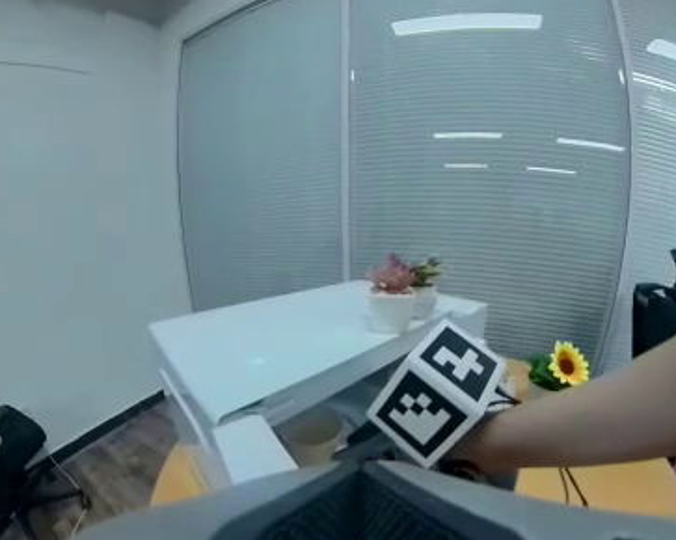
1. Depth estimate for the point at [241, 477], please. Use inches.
4.8 inches
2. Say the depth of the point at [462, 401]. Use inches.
6.1 inches
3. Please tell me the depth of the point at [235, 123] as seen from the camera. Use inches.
54.9 inches
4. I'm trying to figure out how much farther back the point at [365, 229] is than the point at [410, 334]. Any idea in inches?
33.4 inches
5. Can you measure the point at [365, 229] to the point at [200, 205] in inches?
40.2 inches
